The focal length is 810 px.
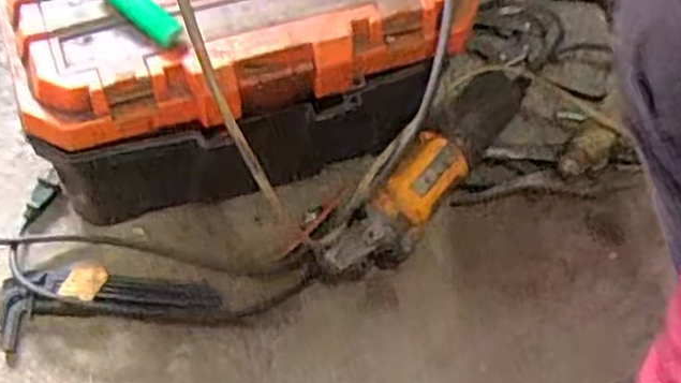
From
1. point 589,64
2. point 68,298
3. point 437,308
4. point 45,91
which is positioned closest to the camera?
point 45,91

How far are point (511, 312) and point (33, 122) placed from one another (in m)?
0.465

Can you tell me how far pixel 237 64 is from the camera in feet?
2.048

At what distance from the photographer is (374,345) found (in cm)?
74.5

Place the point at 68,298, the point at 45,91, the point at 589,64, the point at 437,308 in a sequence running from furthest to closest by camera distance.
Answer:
the point at 589,64 > the point at 437,308 > the point at 68,298 > the point at 45,91

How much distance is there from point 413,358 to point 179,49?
1.144 ft

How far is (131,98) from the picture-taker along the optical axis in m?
0.613

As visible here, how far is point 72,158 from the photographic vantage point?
2.069 feet

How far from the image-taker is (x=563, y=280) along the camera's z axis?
80.1cm

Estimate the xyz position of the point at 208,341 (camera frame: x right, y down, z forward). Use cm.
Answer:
(-11.9, 13.5, 72.0)

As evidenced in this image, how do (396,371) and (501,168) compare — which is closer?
(396,371)

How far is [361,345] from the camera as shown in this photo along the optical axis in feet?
2.432

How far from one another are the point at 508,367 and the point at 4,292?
46.7 centimetres

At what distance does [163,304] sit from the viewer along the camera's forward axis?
0.731 metres

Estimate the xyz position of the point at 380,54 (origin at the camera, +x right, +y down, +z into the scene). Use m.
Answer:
(0.032, -0.114, 0.676)

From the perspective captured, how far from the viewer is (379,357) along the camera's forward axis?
0.741 m

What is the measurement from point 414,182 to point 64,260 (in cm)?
33.4

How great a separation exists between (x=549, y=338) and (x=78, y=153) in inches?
17.97

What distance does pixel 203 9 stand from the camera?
0.646 meters

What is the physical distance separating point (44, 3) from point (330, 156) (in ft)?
1.037

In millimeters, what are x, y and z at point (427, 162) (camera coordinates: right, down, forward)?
(80, -27, 755)

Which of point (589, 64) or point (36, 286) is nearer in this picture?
point (36, 286)

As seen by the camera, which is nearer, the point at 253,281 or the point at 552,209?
the point at 253,281
